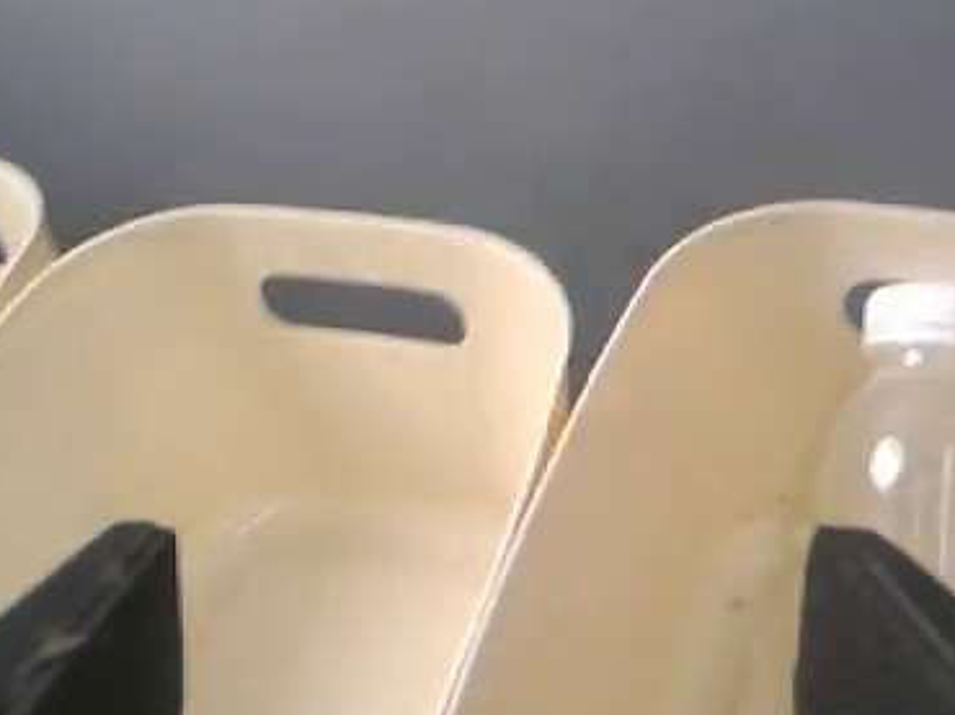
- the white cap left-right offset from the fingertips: Right 12.4 centimetres
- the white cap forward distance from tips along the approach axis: 24.4 centimetres
